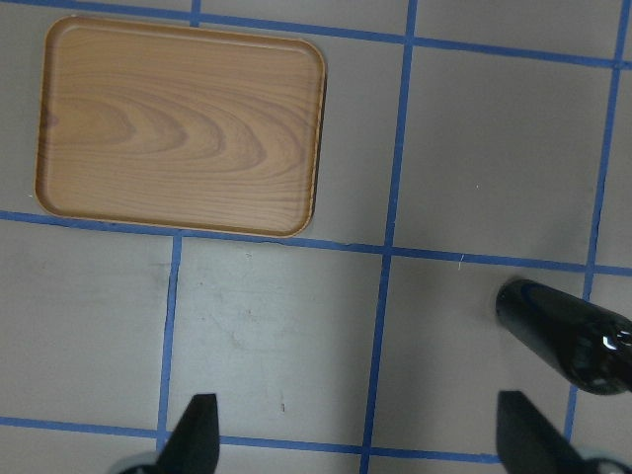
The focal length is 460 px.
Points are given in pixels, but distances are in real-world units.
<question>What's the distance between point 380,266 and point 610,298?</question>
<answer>Estimated: 281 mm.</answer>
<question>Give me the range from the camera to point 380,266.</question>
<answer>Close to 536 mm.</answer>
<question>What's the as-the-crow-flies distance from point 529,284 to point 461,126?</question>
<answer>Roughly 196 mm.</answer>
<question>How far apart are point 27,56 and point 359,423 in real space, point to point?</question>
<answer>Around 569 mm.</answer>
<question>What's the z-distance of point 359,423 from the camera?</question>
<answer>Estimated at 545 mm.</answer>
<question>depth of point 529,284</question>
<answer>That's 515 mm.</answer>
